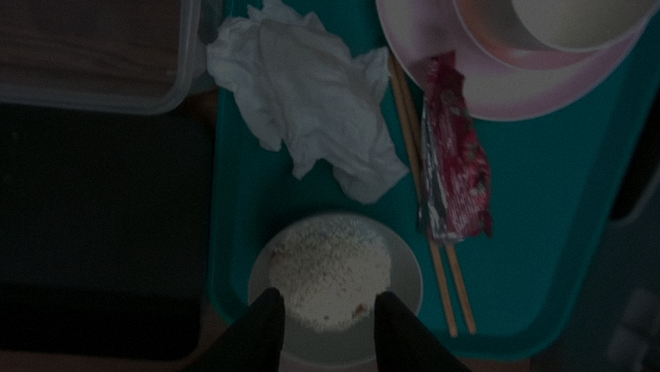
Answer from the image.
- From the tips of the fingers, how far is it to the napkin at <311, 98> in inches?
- roughly 4.7 inches
